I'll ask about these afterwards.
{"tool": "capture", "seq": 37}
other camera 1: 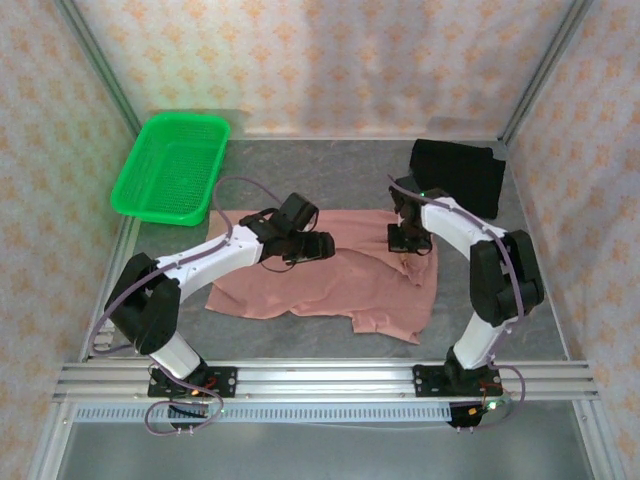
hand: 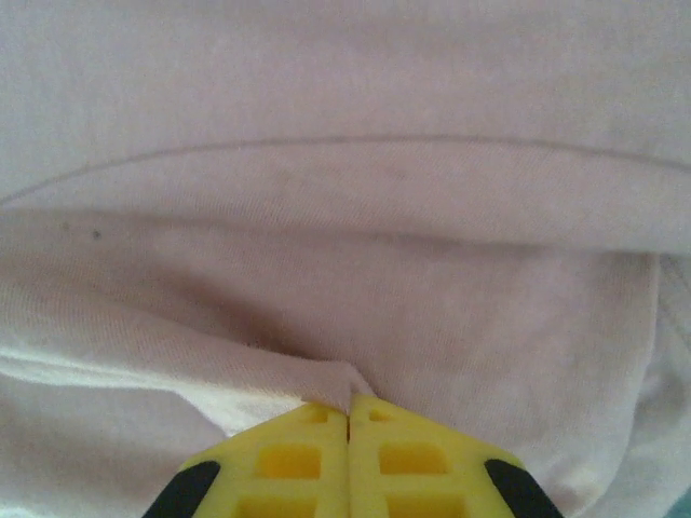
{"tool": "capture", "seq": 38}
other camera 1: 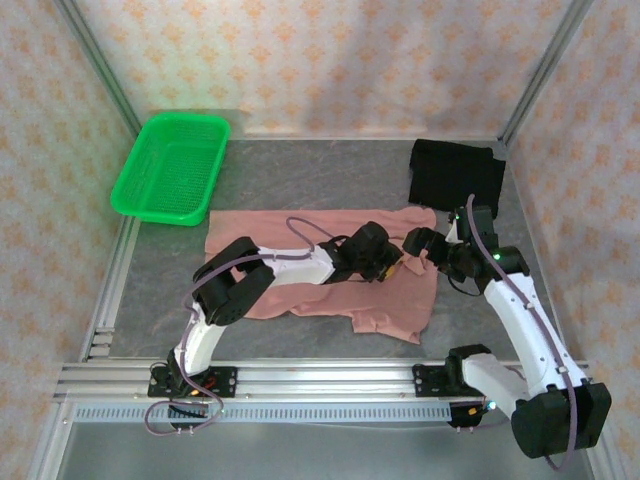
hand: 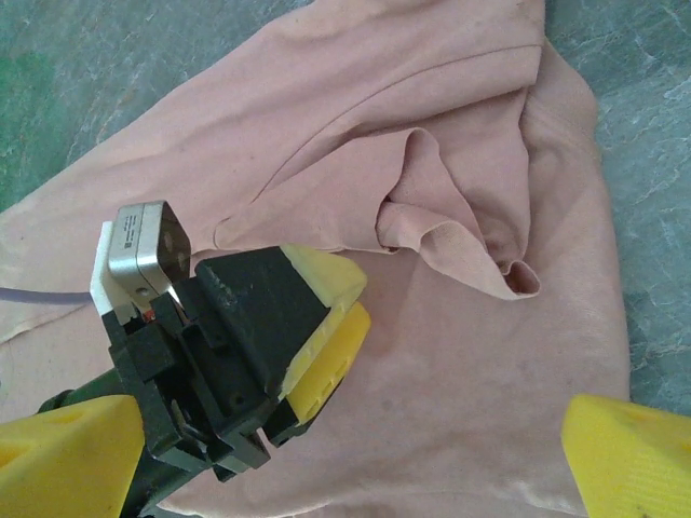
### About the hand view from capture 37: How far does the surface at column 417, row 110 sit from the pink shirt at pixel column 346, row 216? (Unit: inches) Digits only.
1.3

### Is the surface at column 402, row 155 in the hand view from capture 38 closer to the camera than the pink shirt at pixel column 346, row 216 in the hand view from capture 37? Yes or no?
no

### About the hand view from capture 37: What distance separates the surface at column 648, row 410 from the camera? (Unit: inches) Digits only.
4.8

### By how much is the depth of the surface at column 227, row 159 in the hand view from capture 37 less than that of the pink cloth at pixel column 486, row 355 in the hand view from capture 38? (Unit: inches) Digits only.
4.6

